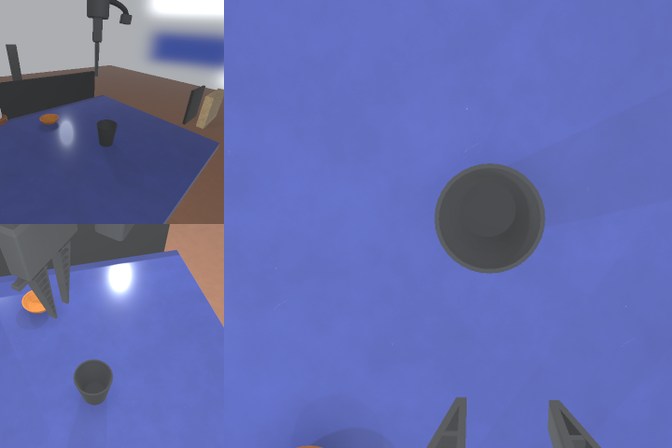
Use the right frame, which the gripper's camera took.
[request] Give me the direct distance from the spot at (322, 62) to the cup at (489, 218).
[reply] around 7.4 inches
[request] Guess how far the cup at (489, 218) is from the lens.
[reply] around 15.5 inches
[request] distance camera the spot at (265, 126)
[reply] around 15.8 inches
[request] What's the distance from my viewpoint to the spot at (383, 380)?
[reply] around 16.6 inches
